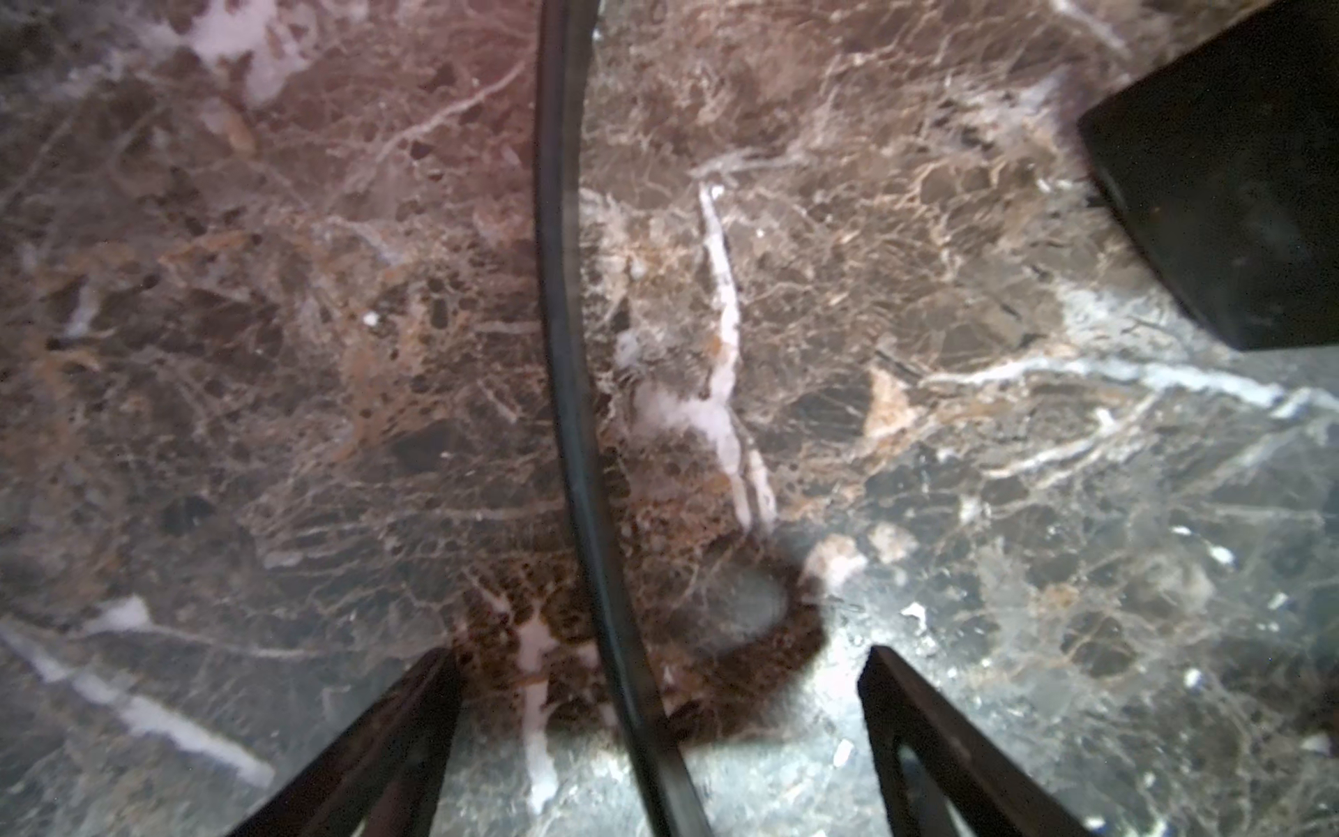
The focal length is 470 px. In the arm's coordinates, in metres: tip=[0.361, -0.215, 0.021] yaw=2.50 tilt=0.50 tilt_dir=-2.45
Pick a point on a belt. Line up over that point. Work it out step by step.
Belt: at (566, 289)
Going straight down, the gripper lands at: (658, 670)
Gap right in the image ≈ -0.019 m
Gap up in the image ≈ 0.072 m
Image right, in the arm's axes = (cos(yaw), sin(yaw)) = (cos(2.50), sin(2.50)) = (-0.801, 0.598)
Image up, in the arm's axes = (-sin(yaw), cos(yaw)) = (-0.598, -0.801)
Move = gap right · image right + gap up · image up = -0.019 · (-0.801, 0.598) + 0.072 · (-0.598, -0.801) = (-0.028, -0.069) m
New position = tip + move = (0.361, -0.215) + (-0.028, -0.069) = (0.333, -0.284) m
Distance to move = √((-0.028)² + (-0.069)²) = 0.074 m
Lined up to begin with (within 0.02 m)? 0.074 ≥ 0.02, so no
